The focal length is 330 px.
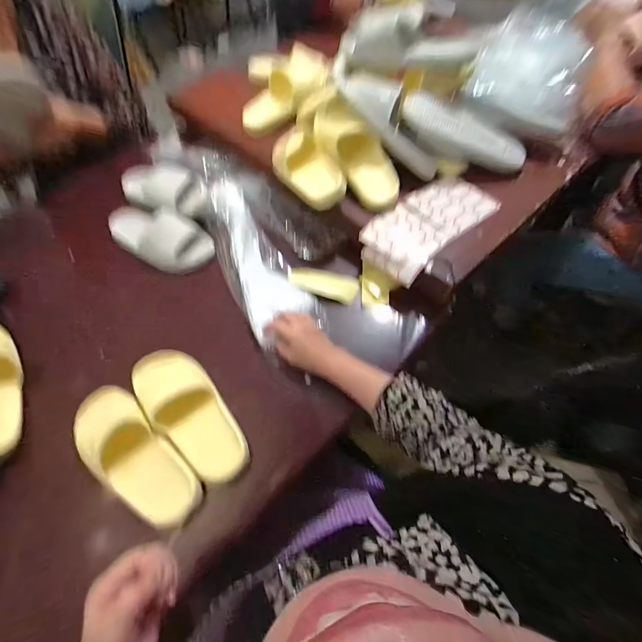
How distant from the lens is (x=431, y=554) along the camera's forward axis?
0.715 ft

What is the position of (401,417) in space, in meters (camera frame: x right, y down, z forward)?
(0.112, 0.134, 0.464)

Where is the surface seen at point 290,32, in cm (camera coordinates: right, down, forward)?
(-10.7, -102.1, 117.6)

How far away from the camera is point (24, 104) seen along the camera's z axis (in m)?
0.759

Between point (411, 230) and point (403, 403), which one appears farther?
point (411, 230)

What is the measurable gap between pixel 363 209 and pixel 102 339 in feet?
1.842

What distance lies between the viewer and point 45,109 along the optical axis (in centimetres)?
79.6

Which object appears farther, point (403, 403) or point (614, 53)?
point (614, 53)

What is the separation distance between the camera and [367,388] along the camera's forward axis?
1.688ft

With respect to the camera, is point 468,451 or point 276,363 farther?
point 276,363

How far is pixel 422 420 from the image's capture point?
0.443 metres

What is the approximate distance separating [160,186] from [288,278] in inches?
14.34

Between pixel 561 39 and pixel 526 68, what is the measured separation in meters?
0.188

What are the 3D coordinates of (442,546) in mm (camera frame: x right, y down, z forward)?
(80, 149, 220)

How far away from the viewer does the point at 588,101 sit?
74.4 centimetres

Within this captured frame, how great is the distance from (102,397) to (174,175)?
496 millimetres

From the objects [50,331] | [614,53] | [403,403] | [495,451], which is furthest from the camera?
[614,53]

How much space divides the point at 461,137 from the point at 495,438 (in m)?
0.647

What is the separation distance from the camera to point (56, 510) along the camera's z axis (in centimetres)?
53.0

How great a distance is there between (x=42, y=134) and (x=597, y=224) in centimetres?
150.6

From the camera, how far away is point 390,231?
0.639 meters

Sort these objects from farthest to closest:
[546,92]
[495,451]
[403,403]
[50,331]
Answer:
[546,92] → [50,331] → [403,403] → [495,451]

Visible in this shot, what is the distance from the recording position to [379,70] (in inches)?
27.95
